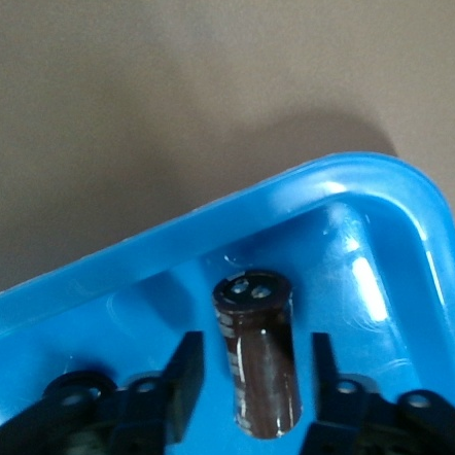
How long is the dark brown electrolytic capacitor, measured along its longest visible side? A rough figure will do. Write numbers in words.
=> Seven centimetres
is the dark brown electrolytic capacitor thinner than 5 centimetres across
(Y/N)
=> Y
